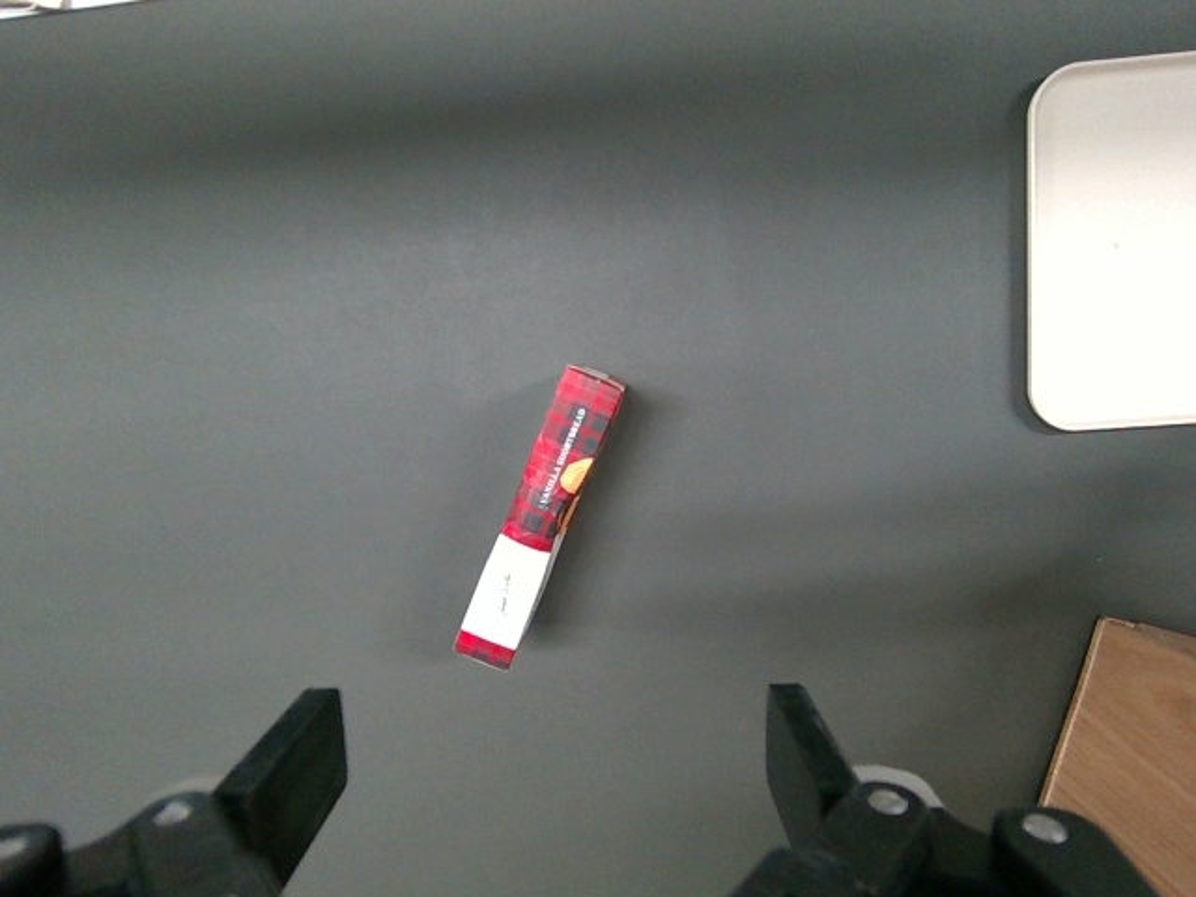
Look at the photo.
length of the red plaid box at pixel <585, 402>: 21 cm
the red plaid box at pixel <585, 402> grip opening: 4 cm
